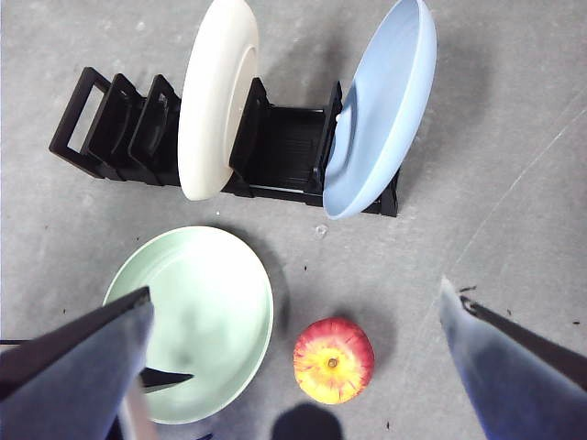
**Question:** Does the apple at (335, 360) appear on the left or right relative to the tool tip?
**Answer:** Right

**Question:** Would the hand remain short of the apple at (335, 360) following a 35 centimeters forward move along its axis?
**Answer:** No

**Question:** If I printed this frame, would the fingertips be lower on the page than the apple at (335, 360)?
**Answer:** No

